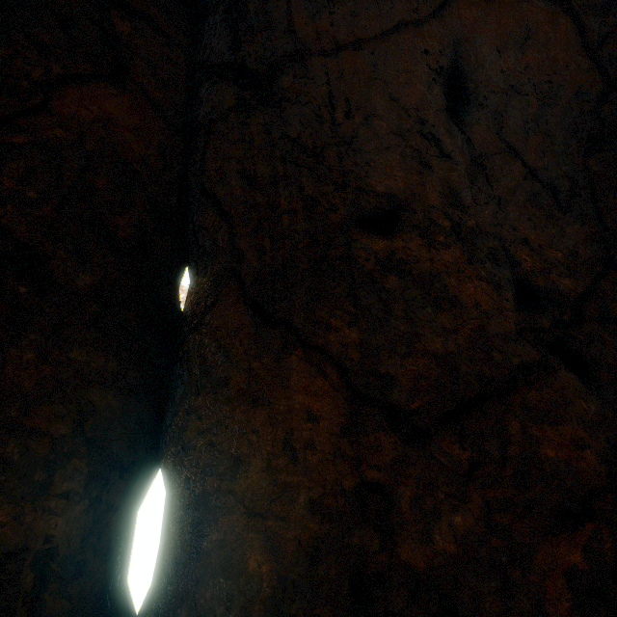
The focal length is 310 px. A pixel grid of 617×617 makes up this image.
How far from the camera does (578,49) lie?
205 centimetres

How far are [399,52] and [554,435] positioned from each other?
2.09m

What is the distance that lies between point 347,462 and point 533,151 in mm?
2333

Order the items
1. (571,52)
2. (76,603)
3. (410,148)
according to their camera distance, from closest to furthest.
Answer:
(76,603)
(410,148)
(571,52)

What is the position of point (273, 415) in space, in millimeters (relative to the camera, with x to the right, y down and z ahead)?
(-139, 420, 1216)

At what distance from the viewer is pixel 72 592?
102cm

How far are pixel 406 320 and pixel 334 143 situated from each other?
105 cm

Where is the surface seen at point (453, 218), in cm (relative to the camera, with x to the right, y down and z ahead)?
(82, -51, 175)

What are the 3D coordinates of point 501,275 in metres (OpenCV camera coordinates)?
(1.12, -0.19, 1.79)

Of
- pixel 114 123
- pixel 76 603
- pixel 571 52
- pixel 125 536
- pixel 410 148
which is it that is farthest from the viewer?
pixel 571 52

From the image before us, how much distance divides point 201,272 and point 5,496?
3.77ft

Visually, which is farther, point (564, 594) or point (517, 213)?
point (517, 213)

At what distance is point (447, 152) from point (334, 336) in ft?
4.57

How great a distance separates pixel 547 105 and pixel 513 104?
26 centimetres

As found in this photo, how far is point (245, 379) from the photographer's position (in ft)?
4.24

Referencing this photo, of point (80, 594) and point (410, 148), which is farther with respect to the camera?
point (410, 148)

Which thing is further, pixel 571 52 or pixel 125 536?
pixel 571 52

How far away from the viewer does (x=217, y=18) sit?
1817 millimetres

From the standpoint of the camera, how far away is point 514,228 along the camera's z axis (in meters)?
2.05

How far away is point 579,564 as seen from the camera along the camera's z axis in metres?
1.06

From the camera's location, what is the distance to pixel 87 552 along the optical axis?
108 centimetres

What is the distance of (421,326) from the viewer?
144 cm

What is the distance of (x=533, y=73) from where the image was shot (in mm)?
2027
